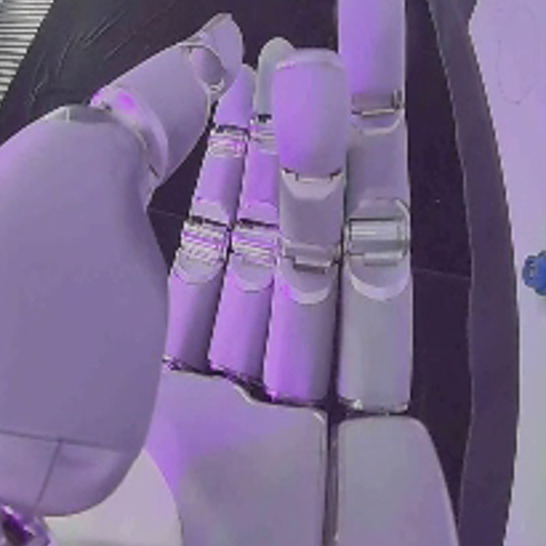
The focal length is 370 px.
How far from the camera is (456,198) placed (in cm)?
82.6

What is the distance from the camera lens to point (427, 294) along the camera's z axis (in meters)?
0.777

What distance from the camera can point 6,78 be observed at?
0.934 metres

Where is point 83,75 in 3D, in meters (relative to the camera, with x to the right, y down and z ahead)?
(-0.546, -0.465, 0.893)

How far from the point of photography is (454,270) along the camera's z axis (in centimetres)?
78.4

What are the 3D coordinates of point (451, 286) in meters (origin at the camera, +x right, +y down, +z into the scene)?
(0.385, 0.038, 0.774)

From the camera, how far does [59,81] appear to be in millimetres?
886

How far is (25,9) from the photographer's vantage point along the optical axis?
1.062 m

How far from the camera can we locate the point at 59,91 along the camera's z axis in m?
0.873

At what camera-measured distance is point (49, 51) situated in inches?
36.78

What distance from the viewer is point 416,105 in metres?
0.903
